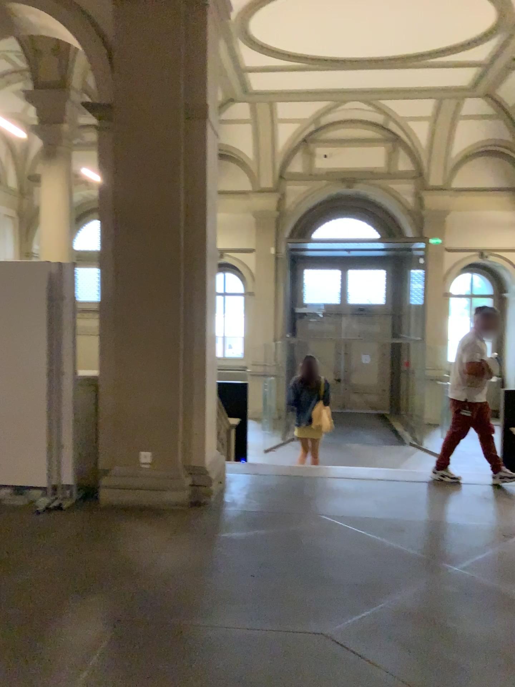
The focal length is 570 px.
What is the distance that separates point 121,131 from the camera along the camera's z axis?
178 inches

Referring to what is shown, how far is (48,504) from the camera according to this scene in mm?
4434

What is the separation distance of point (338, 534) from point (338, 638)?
4.13 feet

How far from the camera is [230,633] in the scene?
2760 millimetres

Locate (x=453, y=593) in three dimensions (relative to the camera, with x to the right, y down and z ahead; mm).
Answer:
(1075, 1388, 3160)

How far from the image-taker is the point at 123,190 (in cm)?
453

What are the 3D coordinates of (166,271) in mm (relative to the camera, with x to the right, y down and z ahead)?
(-732, -558, 4539)

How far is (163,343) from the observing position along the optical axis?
4.58m

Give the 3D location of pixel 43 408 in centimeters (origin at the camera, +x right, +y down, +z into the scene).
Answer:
(-173, 53, 459)

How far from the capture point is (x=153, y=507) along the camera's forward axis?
446cm

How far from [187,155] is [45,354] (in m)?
1.95

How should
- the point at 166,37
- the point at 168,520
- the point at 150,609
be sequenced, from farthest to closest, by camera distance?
the point at 166,37
the point at 168,520
the point at 150,609

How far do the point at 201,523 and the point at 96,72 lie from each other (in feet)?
11.8

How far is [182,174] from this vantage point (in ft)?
14.9

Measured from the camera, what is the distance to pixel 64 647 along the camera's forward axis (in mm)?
2627

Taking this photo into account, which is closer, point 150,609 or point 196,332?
point 150,609

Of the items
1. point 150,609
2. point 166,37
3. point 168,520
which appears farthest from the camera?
point 166,37

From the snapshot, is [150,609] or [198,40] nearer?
[150,609]

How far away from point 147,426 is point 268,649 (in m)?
2.31

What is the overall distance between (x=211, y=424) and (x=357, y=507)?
138cm

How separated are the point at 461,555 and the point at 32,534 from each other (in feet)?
9.40

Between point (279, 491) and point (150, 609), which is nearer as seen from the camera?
point (150, 609)

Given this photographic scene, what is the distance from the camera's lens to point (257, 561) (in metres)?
3.54
